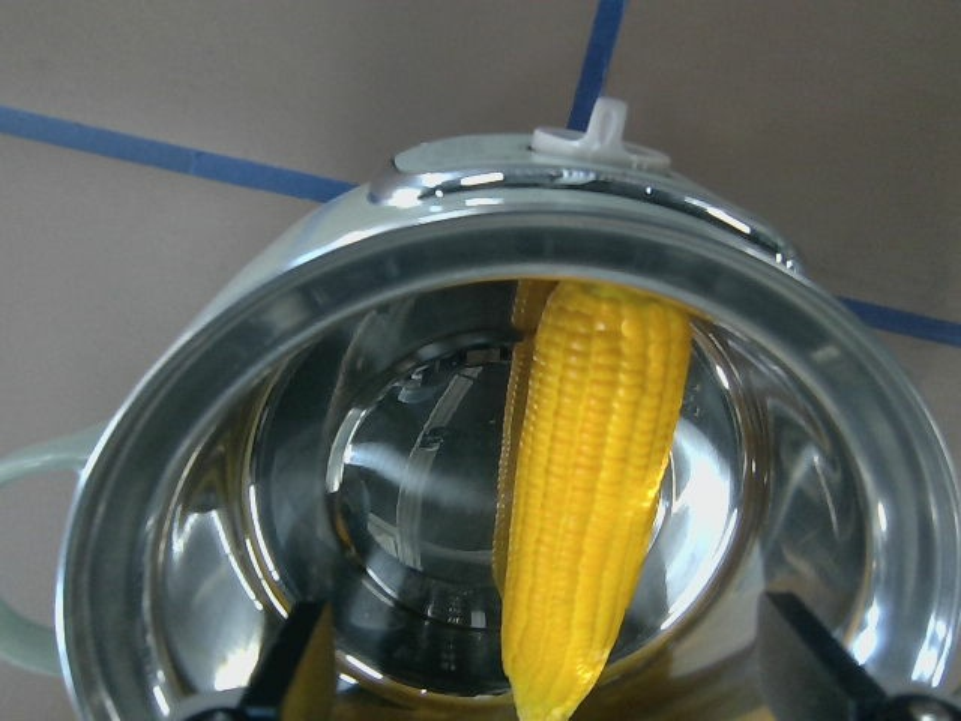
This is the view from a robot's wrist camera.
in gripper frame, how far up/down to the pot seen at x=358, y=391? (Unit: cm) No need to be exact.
The TCP, moving up or down in the gripper's own frame to center on the pot seen at x=358, y=391, needs to go 4 cm up.
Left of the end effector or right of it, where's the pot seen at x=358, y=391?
Relative to the gripper, the pot seen at x=358, y=391 is on the left.
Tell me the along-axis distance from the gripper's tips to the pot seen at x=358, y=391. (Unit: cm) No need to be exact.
Moving straight along its axis, the tool tip reaches the level of the pot seen at x=358, y=391 after 9 cm.
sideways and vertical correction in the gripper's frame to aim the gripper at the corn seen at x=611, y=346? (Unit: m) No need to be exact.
To line the gripper up with the corn seen at x=611, y=346 in its own frame, it should move 0.02 m right and 0.06 m up.
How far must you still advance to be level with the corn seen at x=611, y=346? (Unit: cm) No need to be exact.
The remaining forward travel before the fingers are even with the corn seen at x=611, y=346 is 4 cm.
